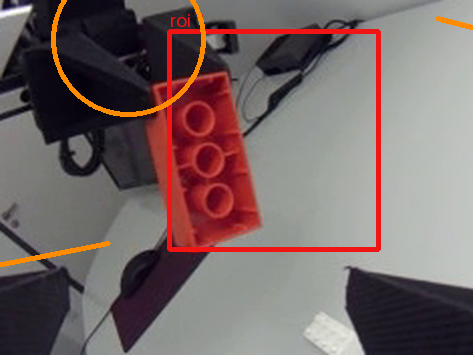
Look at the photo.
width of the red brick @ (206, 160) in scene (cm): 3.6
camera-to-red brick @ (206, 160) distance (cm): 18.2
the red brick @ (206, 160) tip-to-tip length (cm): 6.5
